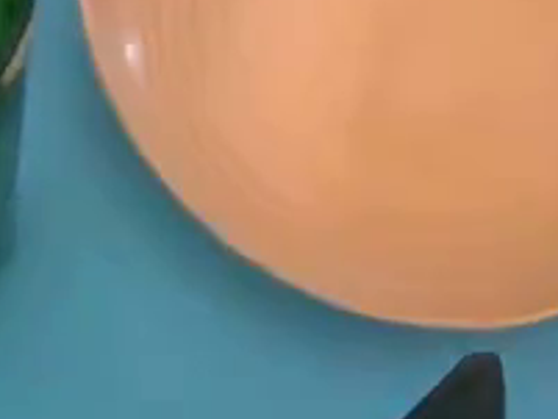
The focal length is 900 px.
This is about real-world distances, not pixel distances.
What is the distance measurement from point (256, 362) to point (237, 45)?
0.375 feet

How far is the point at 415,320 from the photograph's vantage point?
0.945 ft

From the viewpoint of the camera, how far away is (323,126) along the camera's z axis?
33.4cm

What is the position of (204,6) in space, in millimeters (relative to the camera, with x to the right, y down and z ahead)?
(-25, -73, 337)

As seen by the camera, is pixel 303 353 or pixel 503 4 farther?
pixel 503 4

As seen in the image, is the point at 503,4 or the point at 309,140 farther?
the point at 503,4

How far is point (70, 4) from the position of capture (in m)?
0.336

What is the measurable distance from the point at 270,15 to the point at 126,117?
81mm

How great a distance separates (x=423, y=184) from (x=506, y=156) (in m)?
0.039

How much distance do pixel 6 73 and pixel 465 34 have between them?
23.9 centimetres

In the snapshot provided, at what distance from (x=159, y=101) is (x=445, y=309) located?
0.383 feet

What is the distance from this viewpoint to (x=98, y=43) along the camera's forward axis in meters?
0.300

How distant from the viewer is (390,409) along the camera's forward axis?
313mm

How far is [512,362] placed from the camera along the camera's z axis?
327mm

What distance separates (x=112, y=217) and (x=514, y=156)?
0.151 m

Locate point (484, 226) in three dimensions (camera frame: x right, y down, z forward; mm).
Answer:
(77, 6, 330)

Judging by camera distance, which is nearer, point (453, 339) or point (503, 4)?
point (453, 339)

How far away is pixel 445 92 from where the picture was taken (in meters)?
0.350

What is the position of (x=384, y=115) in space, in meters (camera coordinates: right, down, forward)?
(0.041, -0.036, 0.341)

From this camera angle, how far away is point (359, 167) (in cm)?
33.1

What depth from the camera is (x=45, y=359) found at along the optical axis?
0.297 metres
